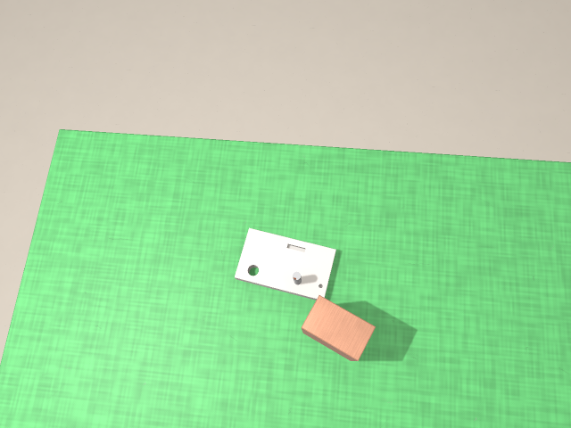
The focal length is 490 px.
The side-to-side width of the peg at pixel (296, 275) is 0.9 centimeters.
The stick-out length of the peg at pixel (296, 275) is 3.6 centimeters.
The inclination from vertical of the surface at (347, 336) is 90°.
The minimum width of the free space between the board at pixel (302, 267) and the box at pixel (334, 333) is 0.5 centimeters.
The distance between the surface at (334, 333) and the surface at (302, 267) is 12.0 centimeters.
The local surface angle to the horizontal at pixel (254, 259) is 0°.
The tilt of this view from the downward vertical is 17°.
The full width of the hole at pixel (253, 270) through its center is 1.3 centimeters.
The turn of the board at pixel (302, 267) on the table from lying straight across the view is 15°.
